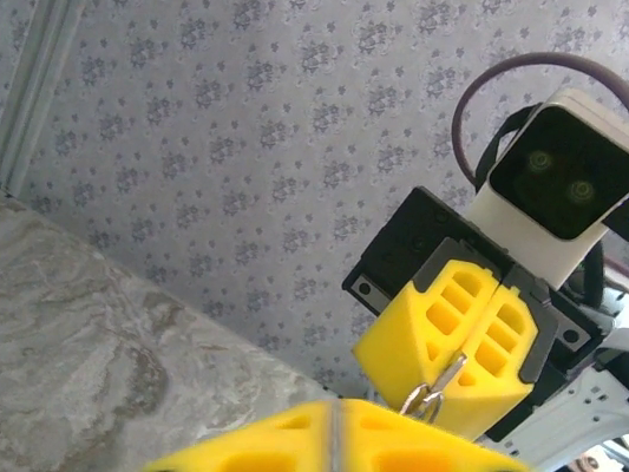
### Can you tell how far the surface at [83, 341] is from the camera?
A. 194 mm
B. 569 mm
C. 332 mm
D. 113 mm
B. 569 mm

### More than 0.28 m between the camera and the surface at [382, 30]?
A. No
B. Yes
B. Yes

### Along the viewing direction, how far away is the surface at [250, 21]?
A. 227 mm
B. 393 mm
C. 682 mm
C. 682 mm

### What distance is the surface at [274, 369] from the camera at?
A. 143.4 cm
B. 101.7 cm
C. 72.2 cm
C. 72.2 cm

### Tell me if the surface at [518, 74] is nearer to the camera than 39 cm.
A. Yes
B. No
B. No

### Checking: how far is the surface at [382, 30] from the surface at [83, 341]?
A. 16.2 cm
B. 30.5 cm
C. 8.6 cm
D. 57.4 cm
D. 57.4 cm

